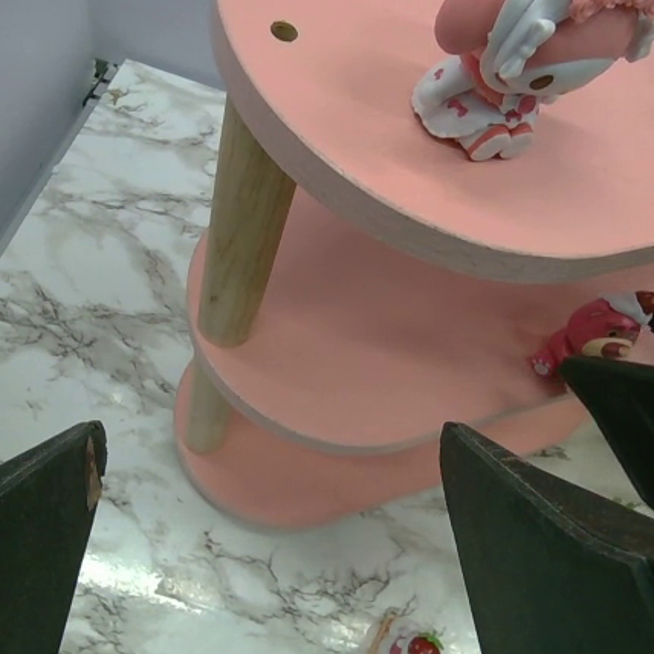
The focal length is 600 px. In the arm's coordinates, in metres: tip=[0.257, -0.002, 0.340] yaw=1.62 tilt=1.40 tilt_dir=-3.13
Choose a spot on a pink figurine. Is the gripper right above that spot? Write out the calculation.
Pink figurine: pixel (605, 326)
Spot straight below the gripper: (186, 610)
Offset right in the picture ≈ 0.188 m
Offset up in the picture ≈ 0.110 m
Picture right, in the arm's axes = (cos(yaw), sin(yaw)) = (cos(1.62), sin(1.62)) = (-0.049, 0.999)
Picture up, in the arm's axes = (-sin(yaw), cos(yaw)) = (-0.999, -0.049)
Move = offset right · picture right + offset up · picture up = 0.188 · (-0.049, 0.999) + 0.110 · (-0.999, -0.049) = (-0.119, 0.182) m
New position = tip + move = (0.257, -0.002) + (-0.119, 0.182) = (0.138, 0.180) m
Distance to move = √((-0.119)² + 0.182²) = 0.217 m
Lined up (within 0.02 m)? 0.217 ≥ 0.02, so no
